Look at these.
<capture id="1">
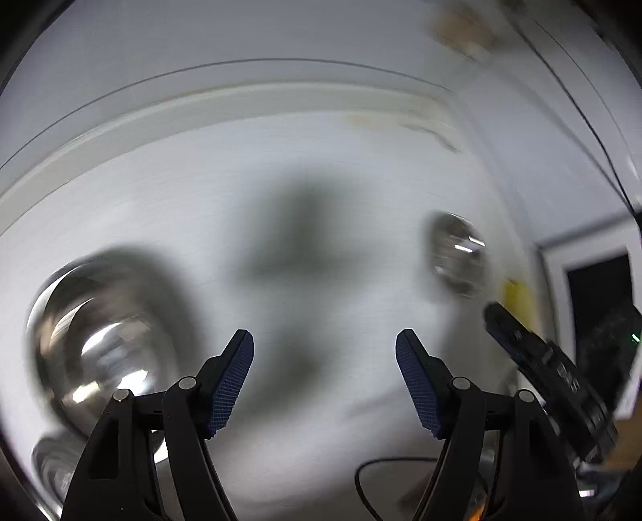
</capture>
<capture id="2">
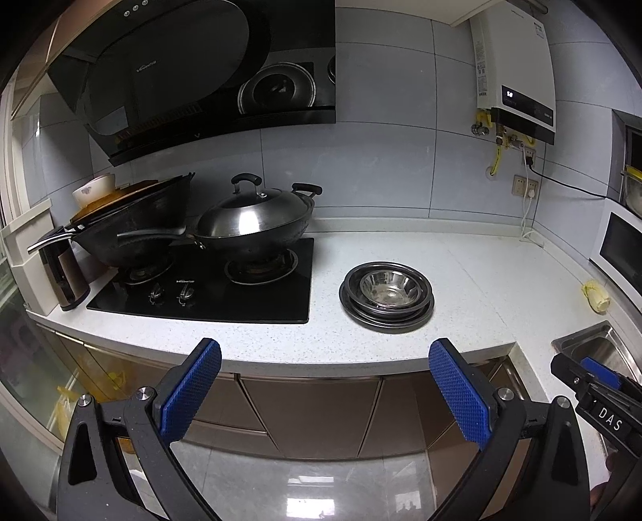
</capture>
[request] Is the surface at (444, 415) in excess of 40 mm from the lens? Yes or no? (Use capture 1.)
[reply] yes
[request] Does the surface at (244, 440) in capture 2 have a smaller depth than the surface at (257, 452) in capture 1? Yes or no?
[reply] no
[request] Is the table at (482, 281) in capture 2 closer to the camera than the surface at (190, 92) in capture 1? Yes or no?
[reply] no
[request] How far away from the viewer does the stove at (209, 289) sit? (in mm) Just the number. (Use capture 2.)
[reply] 566
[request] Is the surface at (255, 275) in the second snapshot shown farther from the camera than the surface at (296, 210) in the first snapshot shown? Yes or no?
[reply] yes
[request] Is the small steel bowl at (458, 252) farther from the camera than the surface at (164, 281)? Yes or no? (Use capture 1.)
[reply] yes
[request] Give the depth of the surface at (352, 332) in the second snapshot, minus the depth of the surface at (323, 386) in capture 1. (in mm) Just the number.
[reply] 197
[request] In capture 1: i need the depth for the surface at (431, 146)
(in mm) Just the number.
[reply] 424
